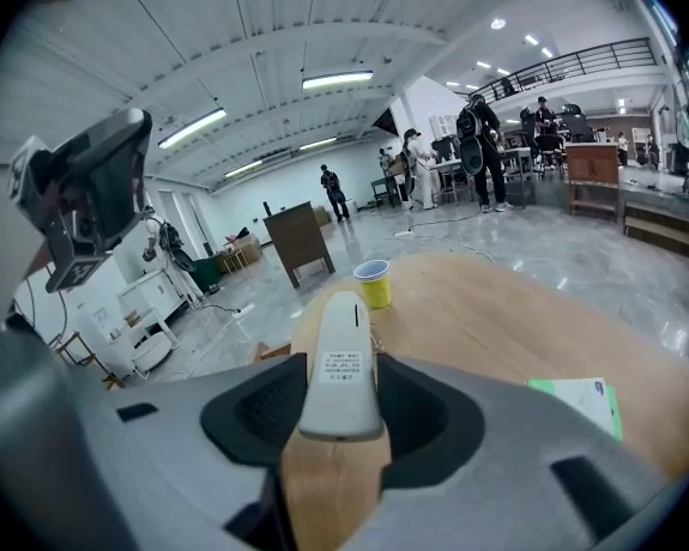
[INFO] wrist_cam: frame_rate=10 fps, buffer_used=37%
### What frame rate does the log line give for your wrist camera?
10 fps

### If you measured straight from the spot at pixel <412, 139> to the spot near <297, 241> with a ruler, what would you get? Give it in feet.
approx. 9.4 feet

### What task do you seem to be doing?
I seem to be picking up or moving a pale, labelled object at a round-edged wooden table.

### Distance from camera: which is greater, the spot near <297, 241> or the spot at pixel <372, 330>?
the spot near <297, 241>

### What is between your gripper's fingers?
A long, pale grey or white object with a printed label is between the fingers.

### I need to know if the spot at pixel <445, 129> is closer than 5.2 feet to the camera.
no

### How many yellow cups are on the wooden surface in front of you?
There is one yellow cup.

